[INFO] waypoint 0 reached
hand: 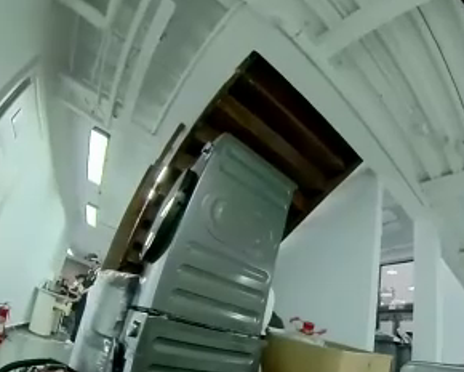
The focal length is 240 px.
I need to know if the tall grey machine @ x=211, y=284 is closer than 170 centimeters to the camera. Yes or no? Yes.
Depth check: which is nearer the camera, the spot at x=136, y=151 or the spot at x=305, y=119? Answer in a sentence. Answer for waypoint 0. Between the spot at x=305, y=119 and the spot at x=136, y=151, the nearer to the camera turns out to be the spot at x=305, y=119.
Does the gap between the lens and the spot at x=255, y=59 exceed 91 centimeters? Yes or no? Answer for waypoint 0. Yes.
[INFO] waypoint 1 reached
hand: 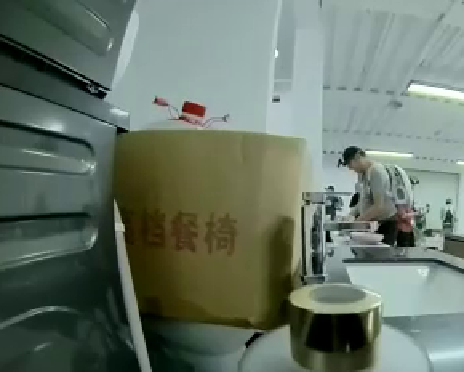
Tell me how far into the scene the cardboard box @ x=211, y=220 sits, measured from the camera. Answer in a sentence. In this image, the depth of the cardboard box @ x=211, y=220 is roughly 55 centimeters.
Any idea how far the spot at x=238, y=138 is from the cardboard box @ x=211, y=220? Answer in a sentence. As the crow flies, the spot at x=238, y=138 to the cardboard box @ x=211, y=220 is 18 centimeters.
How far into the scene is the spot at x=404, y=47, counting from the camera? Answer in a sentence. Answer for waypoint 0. The estimated depth of the spot at x=404, y=47 from the camera is 127 centimeters.
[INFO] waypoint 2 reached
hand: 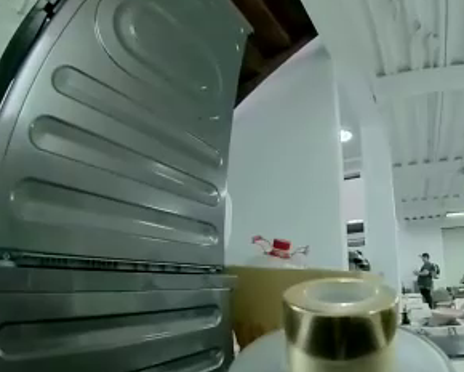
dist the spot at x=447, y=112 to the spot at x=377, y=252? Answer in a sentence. The segment joining the spot at x=447, y=112 and the spot at x=377, y=252 has a length of 179 centimeters.
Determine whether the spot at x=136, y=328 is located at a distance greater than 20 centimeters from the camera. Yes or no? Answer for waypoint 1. Yes.
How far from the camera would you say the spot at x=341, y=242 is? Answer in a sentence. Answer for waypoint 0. The scene depth at the spot at x=341, y=242 is 175 centimeters.
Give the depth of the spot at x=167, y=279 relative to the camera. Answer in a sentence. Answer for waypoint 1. From where the picture was taken, the spot at x=167, y=279 is about 58 centimeters away.
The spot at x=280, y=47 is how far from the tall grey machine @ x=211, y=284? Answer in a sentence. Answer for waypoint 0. The actual distance between the tall grey machine @ x=211, y=284 and the spot at x=280, y=47 is close to 133 centimeters.
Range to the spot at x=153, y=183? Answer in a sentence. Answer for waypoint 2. In camera coordinates, the spot at x=153, y=183 has a depth of 48 centimeters.
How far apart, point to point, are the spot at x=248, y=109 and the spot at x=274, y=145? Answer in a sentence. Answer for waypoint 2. The real-world distance between the spot at x=248, y=109 and the spot at x=274, y=145 is approximately 42 centimeters.
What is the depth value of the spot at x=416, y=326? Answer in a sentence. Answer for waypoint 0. The depth of the spot at x=416, y=326 is 143 centimeters.
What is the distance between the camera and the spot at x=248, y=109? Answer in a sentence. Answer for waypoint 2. The range from the camera to the spot at x=248, y=109 is 186 centimeters.
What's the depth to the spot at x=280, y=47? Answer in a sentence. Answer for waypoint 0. The distance between the lens and the spot at x=280, y=47 is 143 centimeters.
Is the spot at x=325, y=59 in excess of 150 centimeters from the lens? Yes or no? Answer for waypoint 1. Yes.
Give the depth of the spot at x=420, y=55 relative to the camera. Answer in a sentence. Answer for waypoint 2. The camera sees the spot at x=420, y=55 at a depth of 157 centimeters.
